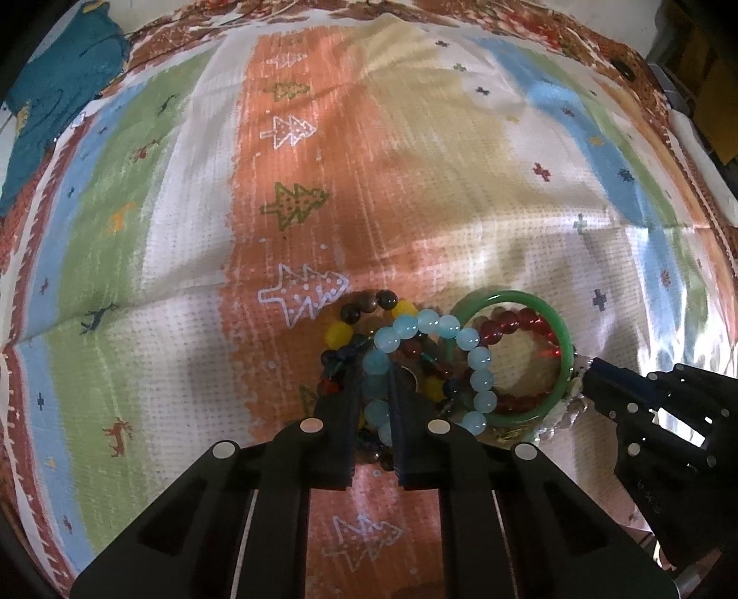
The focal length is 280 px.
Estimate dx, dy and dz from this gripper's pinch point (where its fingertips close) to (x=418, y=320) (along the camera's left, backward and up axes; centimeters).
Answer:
(-2.1, -0.1, 2.7)

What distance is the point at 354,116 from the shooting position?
18.4 centimetres

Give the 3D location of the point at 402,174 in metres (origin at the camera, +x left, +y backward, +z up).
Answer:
(-0.018, -0.165, 0.082)

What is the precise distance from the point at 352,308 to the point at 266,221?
77 mm

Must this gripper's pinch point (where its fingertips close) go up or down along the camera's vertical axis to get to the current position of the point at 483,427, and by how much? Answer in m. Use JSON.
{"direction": "down", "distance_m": 0.023}

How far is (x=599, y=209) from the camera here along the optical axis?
6.41 inches

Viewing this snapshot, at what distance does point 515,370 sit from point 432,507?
0.087 meters

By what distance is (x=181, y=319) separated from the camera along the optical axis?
0.121 m

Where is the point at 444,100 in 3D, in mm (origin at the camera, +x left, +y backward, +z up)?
(-62, -197, 179)

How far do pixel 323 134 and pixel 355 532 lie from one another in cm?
24.7

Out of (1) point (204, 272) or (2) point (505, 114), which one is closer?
(1) point (204, 272)

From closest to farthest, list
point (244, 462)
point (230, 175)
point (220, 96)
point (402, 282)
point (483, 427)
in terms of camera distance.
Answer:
point (244, 462)
point (483, 427)
point (402, 282)
point (230, 175)
point (220, 96)

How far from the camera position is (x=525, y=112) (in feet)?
0.677

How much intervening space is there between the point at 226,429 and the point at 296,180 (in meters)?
0.150

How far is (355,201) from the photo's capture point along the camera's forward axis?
0.525ft

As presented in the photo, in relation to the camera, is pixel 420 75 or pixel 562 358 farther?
pixel 420 75

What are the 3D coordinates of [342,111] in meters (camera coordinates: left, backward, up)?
(0.024, -0.185, 0.152)

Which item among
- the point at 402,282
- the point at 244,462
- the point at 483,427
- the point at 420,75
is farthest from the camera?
the point at 420,75

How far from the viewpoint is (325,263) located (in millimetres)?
140

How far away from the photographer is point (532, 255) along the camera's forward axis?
155mm

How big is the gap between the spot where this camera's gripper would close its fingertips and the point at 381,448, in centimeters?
3.4

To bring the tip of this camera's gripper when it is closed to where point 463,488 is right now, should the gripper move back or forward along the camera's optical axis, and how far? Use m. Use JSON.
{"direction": "back", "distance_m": 0.080}

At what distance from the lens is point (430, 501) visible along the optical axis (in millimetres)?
117

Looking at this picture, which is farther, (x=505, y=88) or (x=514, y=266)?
(x=505, y=88)

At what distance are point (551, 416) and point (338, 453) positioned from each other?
112 mm

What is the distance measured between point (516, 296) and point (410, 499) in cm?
12.1

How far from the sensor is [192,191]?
155 millimetres
